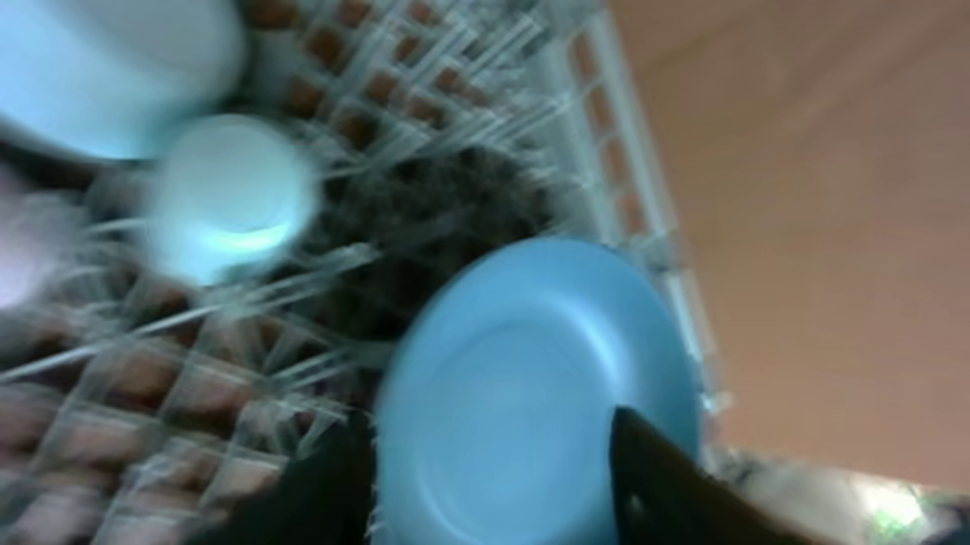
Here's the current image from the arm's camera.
- Is the blue plate at (540,345) left or right of the robot hand?
- right
- How much reach is still needed along the approach axis to get level with the blue plate at (540,345)?
- about 17.3 cm
